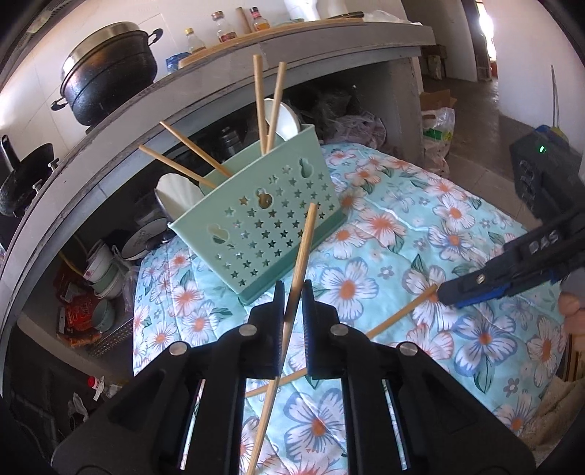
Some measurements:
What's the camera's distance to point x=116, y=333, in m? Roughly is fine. Approximately 0.49 m.
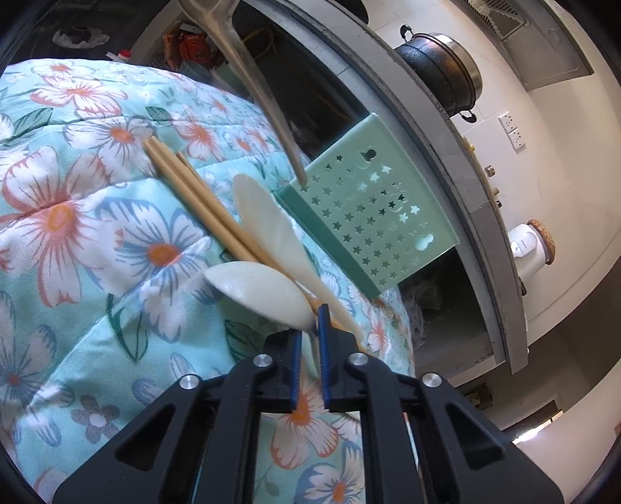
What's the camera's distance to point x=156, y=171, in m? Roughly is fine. Approximately 0.12 m.
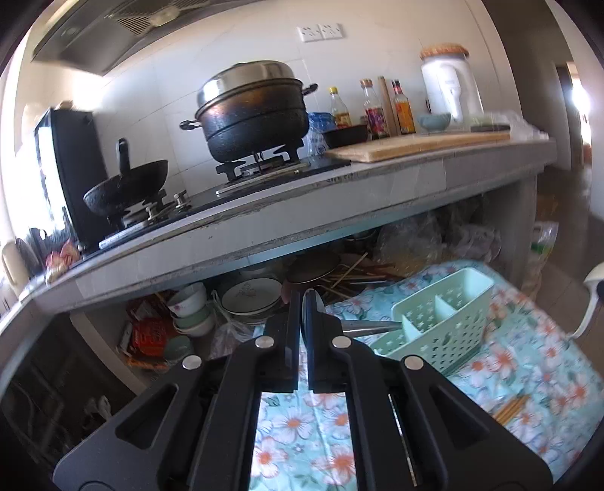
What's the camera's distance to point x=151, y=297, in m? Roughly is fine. Approximately 0.78 m.
